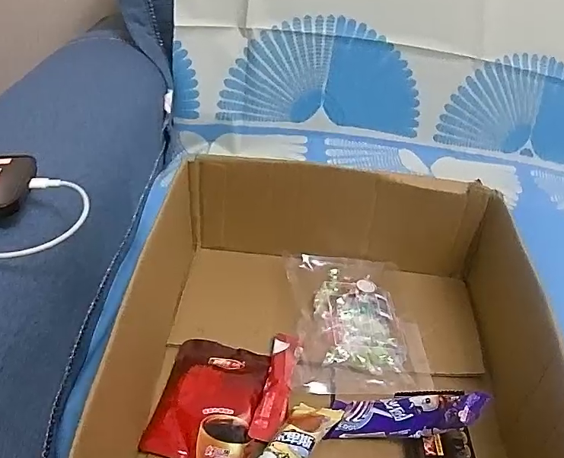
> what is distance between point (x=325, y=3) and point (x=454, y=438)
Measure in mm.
about 567 millimeters
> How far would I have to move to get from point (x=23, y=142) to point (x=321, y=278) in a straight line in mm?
about 300 millimeters
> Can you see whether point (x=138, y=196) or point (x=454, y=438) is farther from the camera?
point (x=138, y=196)
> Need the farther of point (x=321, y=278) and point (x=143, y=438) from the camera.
point (x=321, y=278)
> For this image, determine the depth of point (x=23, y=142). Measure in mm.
about 475 millimeters
